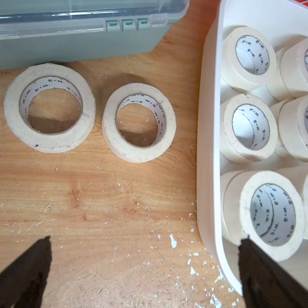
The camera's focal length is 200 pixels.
To center the gripper on the grey-green box @ (9,55), go left or right? Return JSON. -> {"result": "left"}
If the gripper moves 10 inches in the direction it points, is it still short of the grey-green box @ (9,55), or not? Return JSON. -> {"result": false}
in gripper frame, up/down to the grey-green box @ (9,55) in inches? Roughly is fine. Return JSON. Count up as positive. -> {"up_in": 2}
